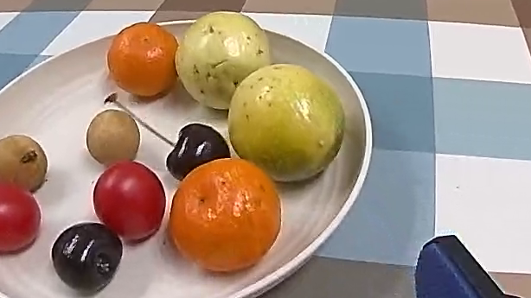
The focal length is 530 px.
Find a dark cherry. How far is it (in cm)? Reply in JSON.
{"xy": [88, 250], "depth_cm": 20.7}
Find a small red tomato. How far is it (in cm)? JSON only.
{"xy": [2, 212], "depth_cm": 22.5}
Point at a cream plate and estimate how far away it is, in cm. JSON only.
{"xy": [156, 289], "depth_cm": 21.2}
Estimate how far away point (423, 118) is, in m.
0.276
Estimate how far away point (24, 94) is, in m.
0.315
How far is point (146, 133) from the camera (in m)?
0.298
